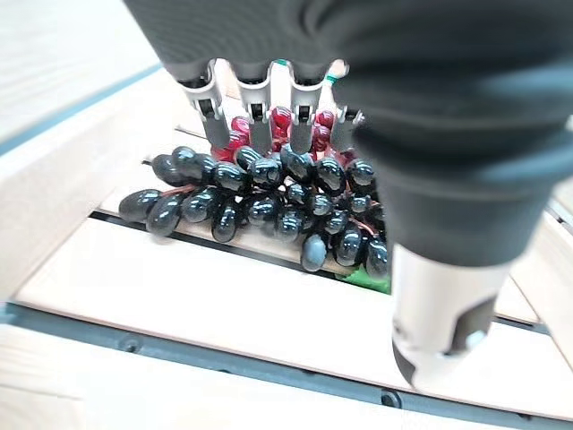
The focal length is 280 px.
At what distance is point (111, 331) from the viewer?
14.1 centimetres

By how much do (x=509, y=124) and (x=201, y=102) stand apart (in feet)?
0.459

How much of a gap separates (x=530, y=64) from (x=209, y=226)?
0.612 ft

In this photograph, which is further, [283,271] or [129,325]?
[283,271]

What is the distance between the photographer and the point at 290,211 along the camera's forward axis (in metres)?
0.199

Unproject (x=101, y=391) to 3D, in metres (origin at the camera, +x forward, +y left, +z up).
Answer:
(0.117, 0.079, -0.067)

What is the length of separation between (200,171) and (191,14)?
129mm

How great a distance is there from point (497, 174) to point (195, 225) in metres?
0.182

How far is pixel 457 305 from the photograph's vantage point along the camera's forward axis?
0.223ft

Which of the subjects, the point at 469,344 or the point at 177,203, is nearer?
the point at 469,344

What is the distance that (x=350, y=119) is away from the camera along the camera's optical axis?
6.66 inches

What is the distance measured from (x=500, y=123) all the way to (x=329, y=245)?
0.168 meters

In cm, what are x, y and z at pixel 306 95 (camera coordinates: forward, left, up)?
(15.4, -0.8, 7.4)

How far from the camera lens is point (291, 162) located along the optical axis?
0.654 feet

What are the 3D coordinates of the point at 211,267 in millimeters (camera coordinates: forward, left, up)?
(184, 53, -24)

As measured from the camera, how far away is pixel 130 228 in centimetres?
18.4

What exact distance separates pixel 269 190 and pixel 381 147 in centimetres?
14.6

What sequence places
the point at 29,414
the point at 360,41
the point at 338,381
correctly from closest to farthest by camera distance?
1. the point at 360,41
2. the point at 29,414
3. the point at 338,381

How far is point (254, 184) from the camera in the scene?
0.663 feet

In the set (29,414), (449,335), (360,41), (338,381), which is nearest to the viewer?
(360,41)

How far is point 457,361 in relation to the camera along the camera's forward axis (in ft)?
0.256

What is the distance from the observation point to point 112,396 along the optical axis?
0.384ft

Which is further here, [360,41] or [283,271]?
[283,271]
